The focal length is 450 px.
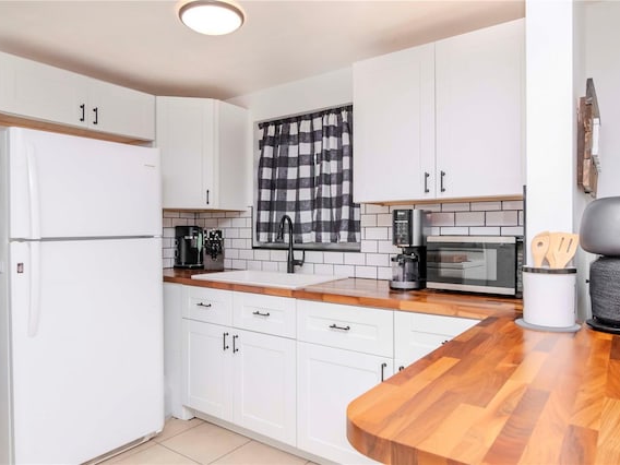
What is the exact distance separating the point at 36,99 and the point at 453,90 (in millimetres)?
2262

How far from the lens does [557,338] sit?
119 centimetres

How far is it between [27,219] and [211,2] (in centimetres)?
126

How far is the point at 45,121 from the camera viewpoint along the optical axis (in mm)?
2561

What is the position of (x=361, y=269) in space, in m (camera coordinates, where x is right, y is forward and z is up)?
(0.34, 2.90, -0.24)

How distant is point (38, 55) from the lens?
8.62ft

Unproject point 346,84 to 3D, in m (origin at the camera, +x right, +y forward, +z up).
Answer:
(0.24, 2.93, 0.97)

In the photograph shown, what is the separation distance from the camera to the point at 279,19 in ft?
7.36

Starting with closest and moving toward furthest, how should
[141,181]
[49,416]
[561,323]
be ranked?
[561,323] < [49,416] < [141,181]

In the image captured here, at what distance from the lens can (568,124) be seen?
145 cm

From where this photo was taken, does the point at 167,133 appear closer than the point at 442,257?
No

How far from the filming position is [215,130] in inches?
125

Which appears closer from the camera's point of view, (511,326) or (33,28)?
(511,326)

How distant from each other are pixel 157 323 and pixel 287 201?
4.13ft

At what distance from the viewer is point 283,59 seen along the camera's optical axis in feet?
9.14

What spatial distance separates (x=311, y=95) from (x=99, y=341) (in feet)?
6.70

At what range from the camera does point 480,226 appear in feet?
8.00

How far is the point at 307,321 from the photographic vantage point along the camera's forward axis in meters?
2.30

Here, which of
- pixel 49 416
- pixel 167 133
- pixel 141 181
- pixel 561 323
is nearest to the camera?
pixel 561 323

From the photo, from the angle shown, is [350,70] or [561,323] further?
[350,70]

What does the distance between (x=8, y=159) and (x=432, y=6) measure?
209cm

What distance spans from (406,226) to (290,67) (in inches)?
53.8

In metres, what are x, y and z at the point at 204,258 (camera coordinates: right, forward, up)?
(-0.82, 3.46, -0.20)
